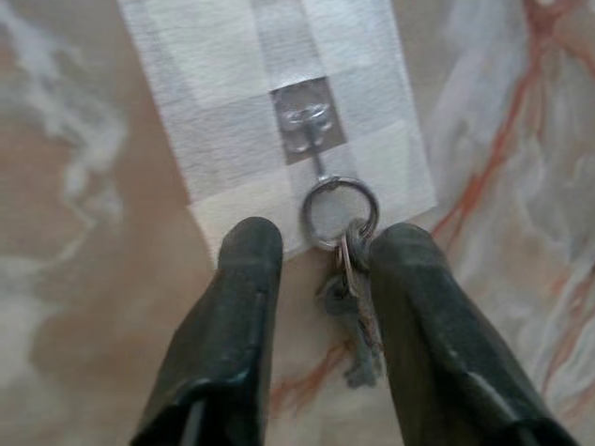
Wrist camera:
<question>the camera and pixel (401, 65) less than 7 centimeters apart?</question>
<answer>No</answer>
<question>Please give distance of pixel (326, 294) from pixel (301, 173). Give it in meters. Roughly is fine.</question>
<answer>0.05 meters</answer>
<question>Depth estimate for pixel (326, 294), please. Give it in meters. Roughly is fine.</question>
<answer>0.15 meters</answer>
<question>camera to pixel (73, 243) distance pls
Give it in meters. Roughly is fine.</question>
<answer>0.11 meters</answer>
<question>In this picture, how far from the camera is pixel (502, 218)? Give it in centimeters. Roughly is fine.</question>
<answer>19 centimeters</answer>
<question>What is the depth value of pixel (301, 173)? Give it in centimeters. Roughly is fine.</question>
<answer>13 centimeters</answer>
